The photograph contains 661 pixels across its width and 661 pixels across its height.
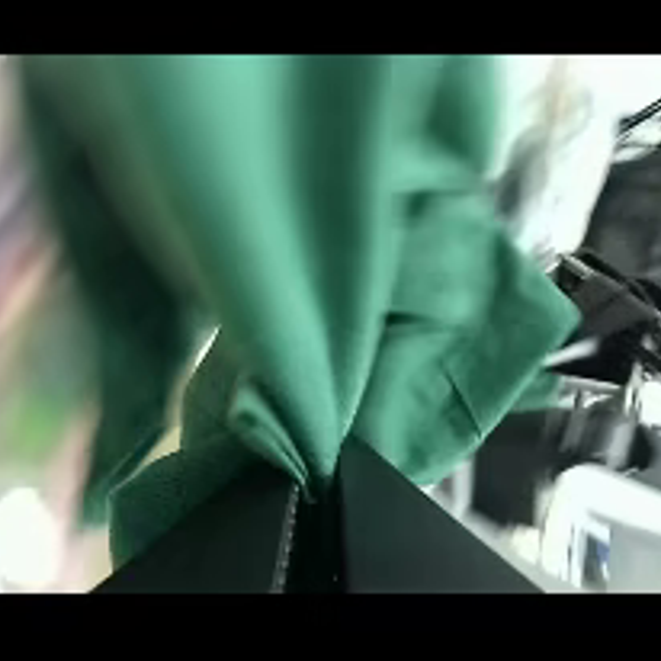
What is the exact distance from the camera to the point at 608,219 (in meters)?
1.728

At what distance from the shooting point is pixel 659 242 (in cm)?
170.0

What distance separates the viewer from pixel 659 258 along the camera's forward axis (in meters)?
1.704

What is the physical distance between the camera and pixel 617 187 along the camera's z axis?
1708 millimetres
